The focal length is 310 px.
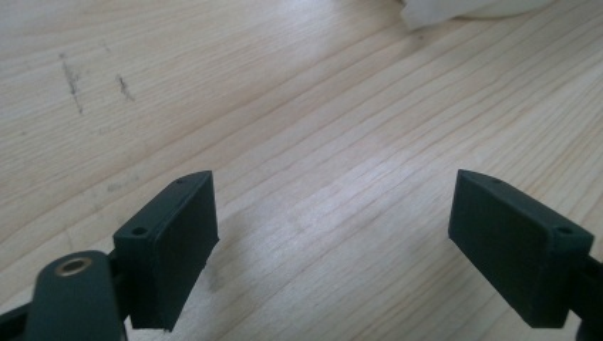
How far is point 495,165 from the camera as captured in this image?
12.9 cm

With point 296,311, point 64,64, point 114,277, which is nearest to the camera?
point 114,277

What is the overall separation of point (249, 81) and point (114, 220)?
0.084 meters

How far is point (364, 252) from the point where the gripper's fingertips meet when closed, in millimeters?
27

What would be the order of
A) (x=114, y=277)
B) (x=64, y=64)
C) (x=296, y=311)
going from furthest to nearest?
(x=64, y=64), (x=296, y=311), (x=114, y=277)

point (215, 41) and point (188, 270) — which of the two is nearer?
point (188, 270)

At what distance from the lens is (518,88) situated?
0.147 m

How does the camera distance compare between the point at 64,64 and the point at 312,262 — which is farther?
the point at 64,64

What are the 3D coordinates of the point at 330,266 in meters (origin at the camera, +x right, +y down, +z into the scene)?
(0.011, 0.035, 0.113)

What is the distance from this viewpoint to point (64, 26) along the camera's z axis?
0.539 feet

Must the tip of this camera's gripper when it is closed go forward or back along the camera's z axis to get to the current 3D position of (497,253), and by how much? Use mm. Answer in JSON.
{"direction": "back", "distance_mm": 36}

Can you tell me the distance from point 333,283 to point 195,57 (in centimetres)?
12.5

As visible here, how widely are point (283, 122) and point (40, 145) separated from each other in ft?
0.349

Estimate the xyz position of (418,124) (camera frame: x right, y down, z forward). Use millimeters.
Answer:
(52, -21, 138)

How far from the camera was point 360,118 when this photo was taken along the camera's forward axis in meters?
0.139

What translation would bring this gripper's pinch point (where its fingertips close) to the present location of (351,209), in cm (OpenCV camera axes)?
(1.0, 0.8, 0.8)

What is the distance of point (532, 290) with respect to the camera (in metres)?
0.067

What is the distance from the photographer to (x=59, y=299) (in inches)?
2.05

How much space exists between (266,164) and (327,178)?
0.026 metres

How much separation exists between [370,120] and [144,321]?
0.112 metres

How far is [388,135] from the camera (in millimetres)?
136

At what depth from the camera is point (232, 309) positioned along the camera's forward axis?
4.20 inches

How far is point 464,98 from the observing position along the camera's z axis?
0.473ft

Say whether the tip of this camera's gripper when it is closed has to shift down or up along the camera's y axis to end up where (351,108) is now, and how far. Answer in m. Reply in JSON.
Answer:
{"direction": "up", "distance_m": 0.036}

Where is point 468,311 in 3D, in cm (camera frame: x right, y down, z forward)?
(5.7, 4.9, 10.6)

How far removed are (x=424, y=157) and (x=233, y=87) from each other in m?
0.092

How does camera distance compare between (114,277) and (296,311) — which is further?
(296,311)
